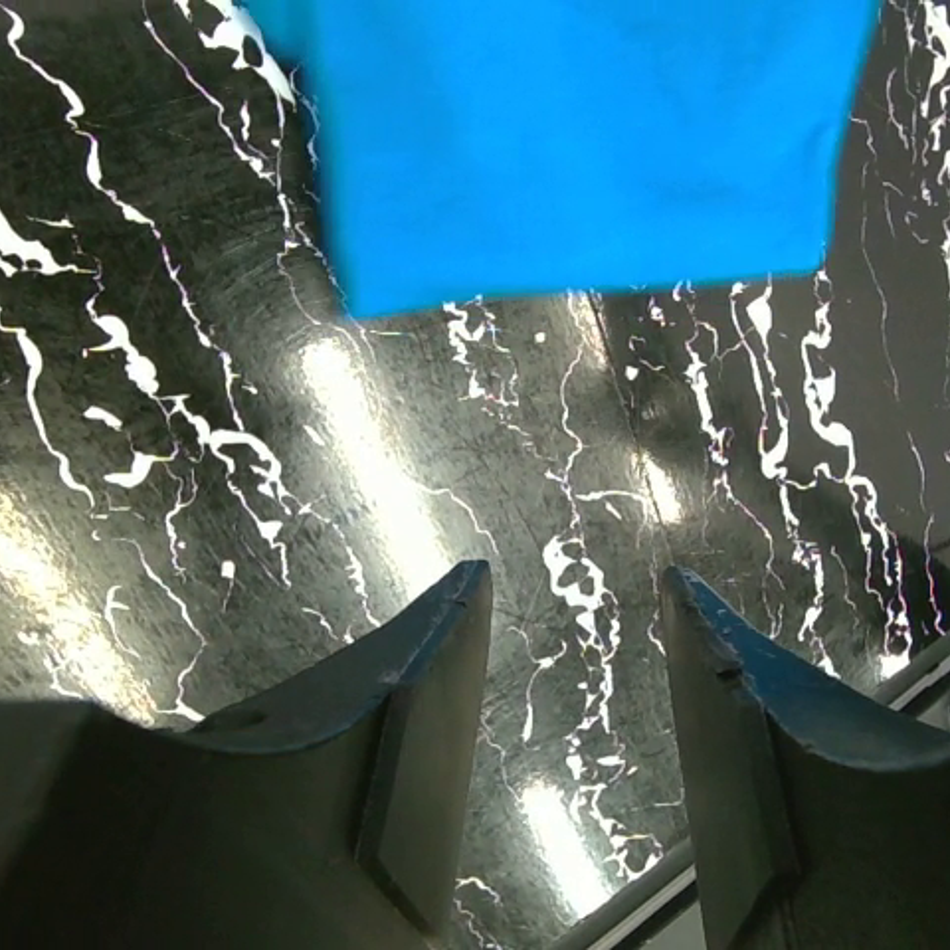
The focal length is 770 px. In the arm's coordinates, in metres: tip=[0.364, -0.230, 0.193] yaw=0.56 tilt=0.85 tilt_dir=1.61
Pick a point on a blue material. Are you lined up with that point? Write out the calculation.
Blue material: pixel (517, 147)
Going straight down, the gripper lands at: (354, 465)
Offset right in the image ≈ 0.058 m
Offset up in the image ≈ 0.122 m
Image right, in the arm's axes = (cos(yaw), sin(yaw)) = (cos(0.56), sin(0.56)) = (0.847, 0.531)
Image up, in the arm's axes = (-sin(yaw), cos(yaw)) = (-0.531, 0.847)
Move = offset right × image right + offset up × image up = 0.058 × (0.847, 0.531) + 0.122 × (-0.531, 0.847) = (-0.016, 0.134) m
New position = tip + move = (0.364, -0.230) + (-0.016, 0.134) = (0.348, -0.096) m
Length of the move = √((-0.016)² + 0.134²) = 0.135 m
Lined up (within 0.02 m)? 0.135 ≥ 0.02, so no
